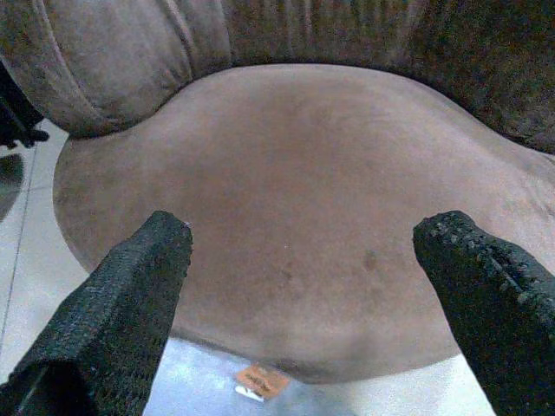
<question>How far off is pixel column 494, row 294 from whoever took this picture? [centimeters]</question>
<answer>Approximately 7 centimeters.</answer>
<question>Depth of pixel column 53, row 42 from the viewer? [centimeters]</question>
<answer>Approximately 39 centimeters.</answer>
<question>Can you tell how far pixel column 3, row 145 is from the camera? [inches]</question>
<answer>Approximately 39 inches.</answer>
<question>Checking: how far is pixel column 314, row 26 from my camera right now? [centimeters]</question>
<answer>Approximately 58 centimeters.</answer>
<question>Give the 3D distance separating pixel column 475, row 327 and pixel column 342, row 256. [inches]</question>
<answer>Approximately 11 inches.</answer>
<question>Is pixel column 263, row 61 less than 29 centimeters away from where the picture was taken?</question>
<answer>No.</answer>
